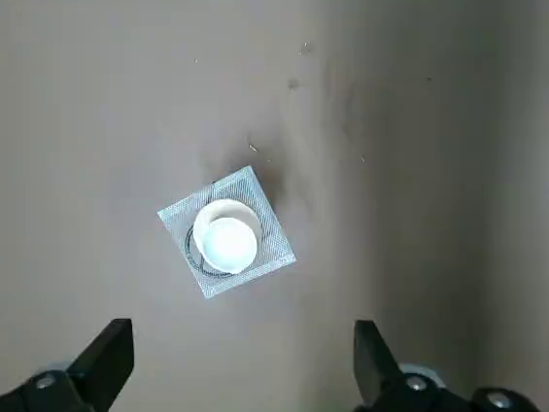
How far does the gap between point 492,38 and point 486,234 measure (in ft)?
0.93

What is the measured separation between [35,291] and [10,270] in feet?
0.17

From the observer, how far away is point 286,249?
45.8 cm

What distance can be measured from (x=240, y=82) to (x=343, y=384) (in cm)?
52.0

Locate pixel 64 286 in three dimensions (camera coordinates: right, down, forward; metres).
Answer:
(-0.350, 0.134, 0.618)

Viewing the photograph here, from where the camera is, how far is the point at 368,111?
0.55 m

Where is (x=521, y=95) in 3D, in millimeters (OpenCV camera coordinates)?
(351, -157, 538)

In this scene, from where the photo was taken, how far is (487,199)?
1.871ft

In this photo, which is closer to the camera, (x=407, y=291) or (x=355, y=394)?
(x=407, y=291)

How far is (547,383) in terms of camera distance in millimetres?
632

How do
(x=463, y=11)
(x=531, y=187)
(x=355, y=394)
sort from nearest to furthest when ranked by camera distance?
(x=463, y=11), (x=531, y=187), (x=355, y=394)

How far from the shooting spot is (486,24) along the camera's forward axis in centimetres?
52.0

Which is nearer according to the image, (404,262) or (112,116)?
(112,116)

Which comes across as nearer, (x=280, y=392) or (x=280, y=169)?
(x=280, y=169)

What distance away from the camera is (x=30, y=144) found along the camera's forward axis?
1.871 ft

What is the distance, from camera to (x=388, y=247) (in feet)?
1.93

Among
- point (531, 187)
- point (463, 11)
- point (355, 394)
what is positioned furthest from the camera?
point (355, 394)

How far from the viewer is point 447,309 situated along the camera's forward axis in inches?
23.96

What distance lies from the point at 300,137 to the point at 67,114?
0.35 m

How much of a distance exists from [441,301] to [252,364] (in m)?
0.33

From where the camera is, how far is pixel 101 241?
0.60 meters

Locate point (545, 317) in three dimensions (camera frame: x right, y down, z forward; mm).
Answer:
(433, 178, 608)

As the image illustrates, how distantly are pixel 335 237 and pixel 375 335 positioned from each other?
0.47m
